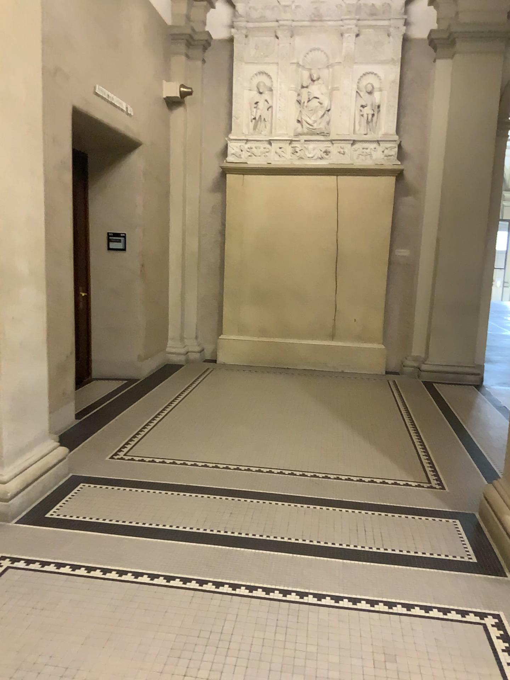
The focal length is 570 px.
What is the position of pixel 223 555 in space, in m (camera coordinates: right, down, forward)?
(-0.16, 1.16, 2.94)

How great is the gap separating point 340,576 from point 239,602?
0.55m

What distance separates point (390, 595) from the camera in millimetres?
2615

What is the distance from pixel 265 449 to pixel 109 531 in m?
1.68

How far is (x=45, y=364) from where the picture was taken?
3.94m

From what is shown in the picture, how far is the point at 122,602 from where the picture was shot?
8.28 feet

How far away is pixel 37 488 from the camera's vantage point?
11.5 feet

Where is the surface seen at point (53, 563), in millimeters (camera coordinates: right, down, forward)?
(-995, 1142, 2805)

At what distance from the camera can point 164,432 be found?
4785mm

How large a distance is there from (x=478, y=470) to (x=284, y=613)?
2341mm

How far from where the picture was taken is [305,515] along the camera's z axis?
3.42m

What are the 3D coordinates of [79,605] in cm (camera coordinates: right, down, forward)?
(-77, 120, 249)

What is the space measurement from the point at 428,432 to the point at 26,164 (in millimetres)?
3784

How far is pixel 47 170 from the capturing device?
422cm

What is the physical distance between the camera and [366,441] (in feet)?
15.6

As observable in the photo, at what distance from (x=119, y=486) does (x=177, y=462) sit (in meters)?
0.57

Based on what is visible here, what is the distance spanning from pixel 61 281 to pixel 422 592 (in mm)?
3423

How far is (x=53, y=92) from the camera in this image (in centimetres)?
383
